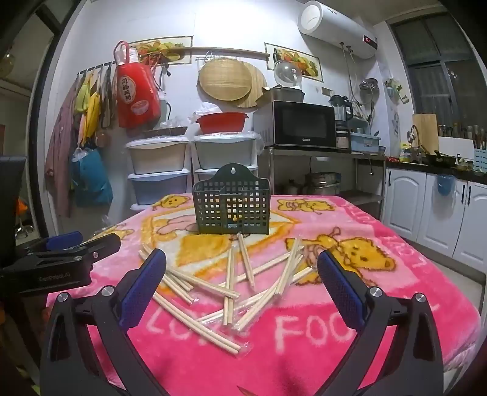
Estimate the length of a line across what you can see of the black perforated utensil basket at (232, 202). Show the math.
Real span ~ 17.4 cm
Edges: (193, 198), (270, 198)
Span in pixels = 270 - 193 = 77 px
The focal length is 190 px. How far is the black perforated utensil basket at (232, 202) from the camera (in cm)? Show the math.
Distance = focal length * real span / span in pixels = 190 * 17.4 / 77 = 42.9 cm
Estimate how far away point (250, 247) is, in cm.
36.9
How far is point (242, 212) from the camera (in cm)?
42.4
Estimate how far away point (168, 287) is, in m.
0.241
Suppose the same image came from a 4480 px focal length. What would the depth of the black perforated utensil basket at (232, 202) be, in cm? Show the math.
Distance = focal length * real span / span in pixels = 4480 * 17.4 / 77 = 1012.4 cm
